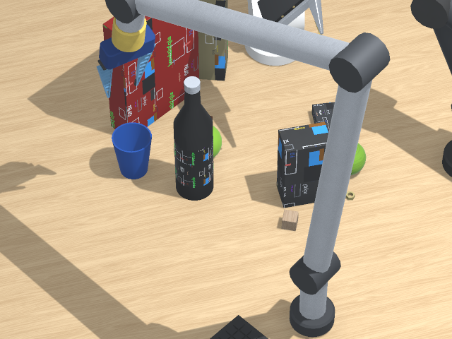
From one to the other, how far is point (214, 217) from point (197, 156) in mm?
143

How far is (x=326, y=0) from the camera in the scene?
11.861ft

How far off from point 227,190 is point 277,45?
755mm

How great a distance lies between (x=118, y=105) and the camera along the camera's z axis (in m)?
3.293

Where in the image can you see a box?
[300, 162]

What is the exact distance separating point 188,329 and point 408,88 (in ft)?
2.512

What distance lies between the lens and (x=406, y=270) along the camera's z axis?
3127 millimetres

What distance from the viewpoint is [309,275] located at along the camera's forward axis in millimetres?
2890

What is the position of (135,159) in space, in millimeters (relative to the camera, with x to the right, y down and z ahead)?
(-178, -20, 3219)

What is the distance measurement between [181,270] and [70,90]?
0.534 m

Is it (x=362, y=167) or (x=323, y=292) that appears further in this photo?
(x=362, y=167)

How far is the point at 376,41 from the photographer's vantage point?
246.6 centimetres

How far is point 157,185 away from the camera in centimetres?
326.8

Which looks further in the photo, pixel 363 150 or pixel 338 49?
pixel 363 150

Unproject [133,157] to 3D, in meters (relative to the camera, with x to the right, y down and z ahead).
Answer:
(-0.183, -0.024, 3.211)

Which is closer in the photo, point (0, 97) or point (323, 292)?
point (323, 292)

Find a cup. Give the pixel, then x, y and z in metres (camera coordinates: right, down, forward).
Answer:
[132,149], at (-0.189, -0.041, 3.293)

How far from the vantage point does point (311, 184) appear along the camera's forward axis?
3191 mm

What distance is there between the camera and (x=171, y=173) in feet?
10.788
